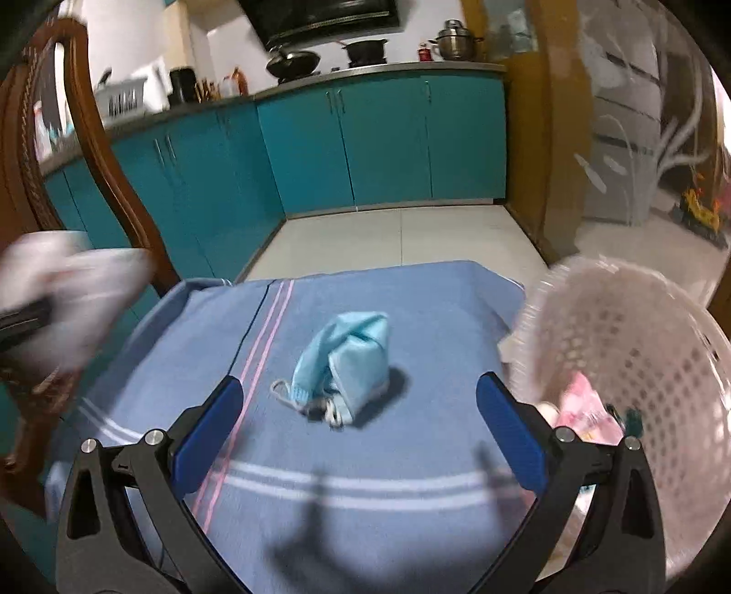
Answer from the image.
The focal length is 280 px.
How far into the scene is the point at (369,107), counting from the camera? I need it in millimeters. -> 1122 mm
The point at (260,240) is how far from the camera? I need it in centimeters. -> 129.1 cm
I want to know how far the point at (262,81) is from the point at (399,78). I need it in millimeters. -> 1014 mm
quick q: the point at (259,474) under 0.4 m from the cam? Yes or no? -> Yes
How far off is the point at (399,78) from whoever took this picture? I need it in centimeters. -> 100.9 cm
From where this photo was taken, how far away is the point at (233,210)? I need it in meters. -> 1.063 m
